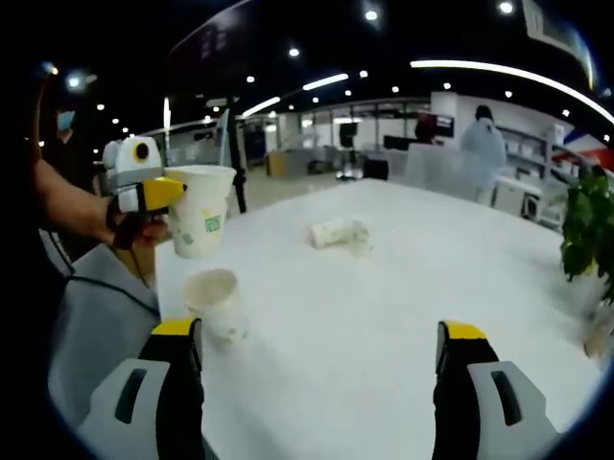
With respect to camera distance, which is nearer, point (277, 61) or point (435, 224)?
point (435, 224)

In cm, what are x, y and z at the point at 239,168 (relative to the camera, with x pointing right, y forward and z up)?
(-32.8, 79.1, 27.6)

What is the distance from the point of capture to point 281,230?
57.9 cm

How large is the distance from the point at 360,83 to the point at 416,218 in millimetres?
5621

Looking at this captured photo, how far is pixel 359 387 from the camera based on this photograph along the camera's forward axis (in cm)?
17.7

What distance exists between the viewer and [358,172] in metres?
4.957

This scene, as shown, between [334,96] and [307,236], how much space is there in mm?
5925

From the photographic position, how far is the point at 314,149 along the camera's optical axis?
5495 mm

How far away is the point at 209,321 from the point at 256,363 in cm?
8.3

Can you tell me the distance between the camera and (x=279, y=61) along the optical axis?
2.945 meters

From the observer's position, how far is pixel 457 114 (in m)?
3.265

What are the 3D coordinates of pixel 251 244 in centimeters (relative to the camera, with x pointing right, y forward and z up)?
(-16.7, 50.7, -3.1)

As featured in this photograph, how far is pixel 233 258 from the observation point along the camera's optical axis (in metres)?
0.449

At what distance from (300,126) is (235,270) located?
18.928 feet

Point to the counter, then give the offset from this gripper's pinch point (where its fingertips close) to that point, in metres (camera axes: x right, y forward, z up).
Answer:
[384,316], offset (0.091, 0.149, -0.072)

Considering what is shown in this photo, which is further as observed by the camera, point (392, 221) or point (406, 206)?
point (406, 206)

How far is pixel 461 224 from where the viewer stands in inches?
22.10

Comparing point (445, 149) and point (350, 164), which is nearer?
point (445, 149)
